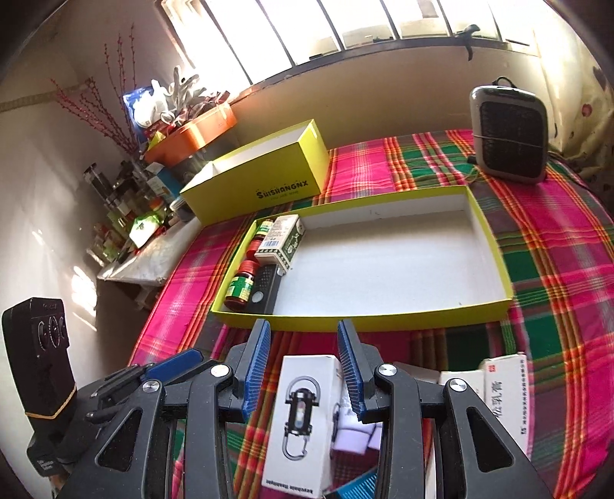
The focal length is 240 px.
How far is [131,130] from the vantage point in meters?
0.547

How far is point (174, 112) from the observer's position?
1.482 ft

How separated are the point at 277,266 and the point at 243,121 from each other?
0.573 metres

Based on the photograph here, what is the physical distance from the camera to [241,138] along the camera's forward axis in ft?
2.129

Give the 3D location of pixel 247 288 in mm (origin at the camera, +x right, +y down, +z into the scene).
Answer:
(-62, 26, 247)

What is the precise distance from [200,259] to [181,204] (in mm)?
242

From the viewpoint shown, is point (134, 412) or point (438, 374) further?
point (438, 374)

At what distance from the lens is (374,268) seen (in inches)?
9.09

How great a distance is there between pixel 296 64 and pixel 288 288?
1.893 ft

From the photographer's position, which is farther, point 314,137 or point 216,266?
point 314,137

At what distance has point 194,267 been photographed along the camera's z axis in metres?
0.377

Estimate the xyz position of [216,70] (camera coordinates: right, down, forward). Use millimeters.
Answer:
(-250, -543, 466)

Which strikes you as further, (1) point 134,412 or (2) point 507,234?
(2) point 507,234

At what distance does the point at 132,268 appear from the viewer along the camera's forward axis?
1.783 feet

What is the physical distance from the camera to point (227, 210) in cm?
43.1

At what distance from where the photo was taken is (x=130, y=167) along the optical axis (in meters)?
0.736

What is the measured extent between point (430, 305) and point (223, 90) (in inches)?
26.90

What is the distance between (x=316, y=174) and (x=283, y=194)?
0.064 meters

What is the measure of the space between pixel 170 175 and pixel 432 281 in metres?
0.682

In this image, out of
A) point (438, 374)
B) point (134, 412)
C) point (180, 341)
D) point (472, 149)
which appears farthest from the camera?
point (472, 149)

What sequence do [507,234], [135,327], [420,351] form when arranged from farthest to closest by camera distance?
[135,327] > [507,234] > [420,351]

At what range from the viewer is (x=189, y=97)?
0.445 metres

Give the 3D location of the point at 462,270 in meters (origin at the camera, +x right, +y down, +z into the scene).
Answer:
(0.146, 0.006, 0.186)
